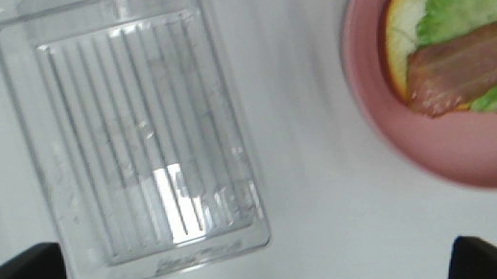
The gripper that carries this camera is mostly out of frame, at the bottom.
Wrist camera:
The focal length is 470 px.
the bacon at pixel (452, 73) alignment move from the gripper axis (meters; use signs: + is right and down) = 0.14, 0.00
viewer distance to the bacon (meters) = 0.33
